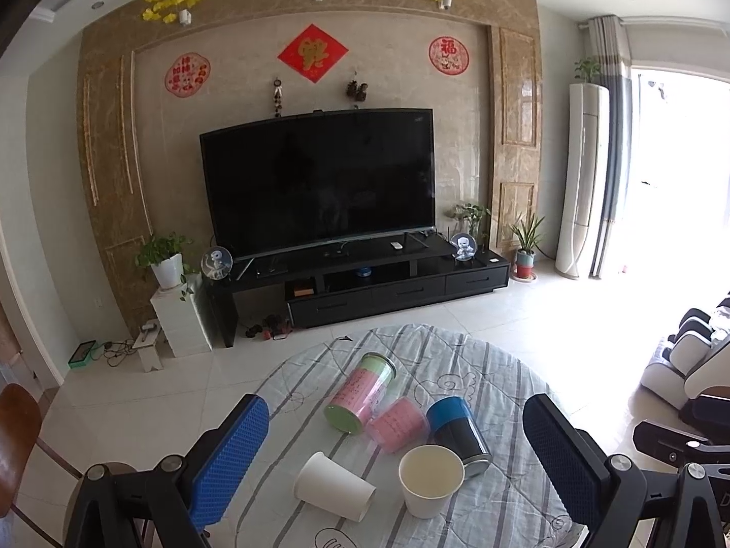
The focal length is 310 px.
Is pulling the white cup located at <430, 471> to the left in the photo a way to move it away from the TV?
No.

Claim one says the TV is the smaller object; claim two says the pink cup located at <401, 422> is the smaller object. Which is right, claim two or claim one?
Claim two.

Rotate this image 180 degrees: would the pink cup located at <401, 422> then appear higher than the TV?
Yes.

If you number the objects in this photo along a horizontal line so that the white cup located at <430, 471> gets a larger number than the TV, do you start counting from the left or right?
Left.

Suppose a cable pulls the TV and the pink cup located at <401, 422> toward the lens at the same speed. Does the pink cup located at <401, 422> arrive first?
Yes.

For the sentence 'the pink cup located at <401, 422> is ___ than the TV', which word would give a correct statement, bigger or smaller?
Smaller.

